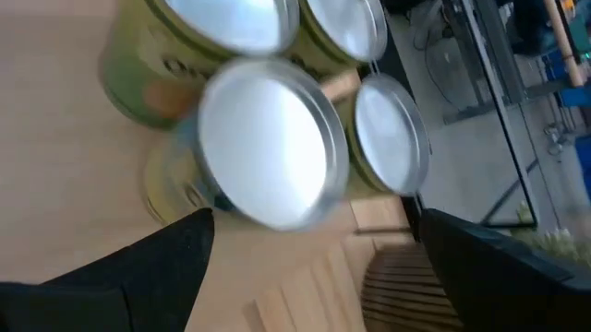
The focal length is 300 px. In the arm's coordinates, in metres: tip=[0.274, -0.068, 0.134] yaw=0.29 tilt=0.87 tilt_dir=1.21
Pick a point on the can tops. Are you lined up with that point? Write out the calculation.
Can tops: pixel (270, 140)
Where the gripper would land if lowered straight down: (311, 220)
Error right in the picture ≈ -0.019 m
Error up in the picture ≈ 0.028 m
Picture right, in the arm's axes = (cos(yaw), sin(yaw)) = (cos(0.29), sin(0.29)) = (0.958, 0.286)
Picture up, in the arm's axes = (-sin(yaw), cos(yaw)) = (-0.286, 0.958)
Move = error right * picture right + error up * picture up = -0.019 * (0.958, 0.286) + 0.028 * (-0.286, 0.958) = (-0.026, 0.021) m
Target = tip + move = (0.274, -0.068) + (-0.026, 0.021) = (0.248, -0.047) m
Length of the move = sqrt((-0.026)^2 + 0.021^2) = 0.033 m
Lined up (within 0.02 m)? 0.033 >= 0.02, so no
